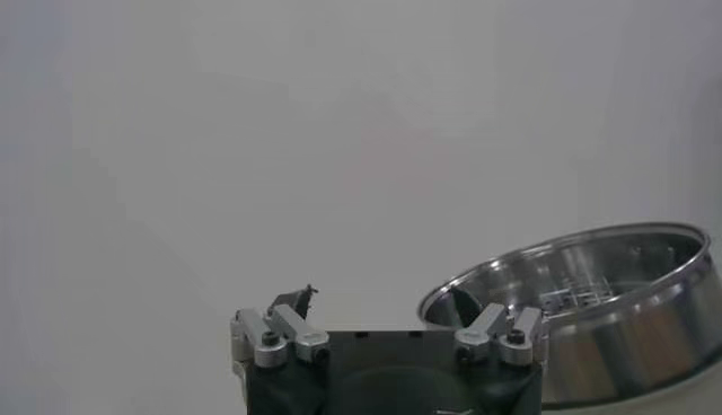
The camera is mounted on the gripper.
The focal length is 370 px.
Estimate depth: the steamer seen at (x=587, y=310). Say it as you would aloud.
Twenty-eight centimetres.
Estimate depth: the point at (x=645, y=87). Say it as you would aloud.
Seventy-two centimetres.
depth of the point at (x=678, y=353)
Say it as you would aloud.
Twenty-eight centimetres.
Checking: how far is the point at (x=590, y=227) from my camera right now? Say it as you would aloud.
Seventy-one centimetres.
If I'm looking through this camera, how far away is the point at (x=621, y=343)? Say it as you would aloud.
Twenty-eight centimetres.
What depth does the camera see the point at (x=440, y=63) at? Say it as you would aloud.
Sixty-eight centimetres.
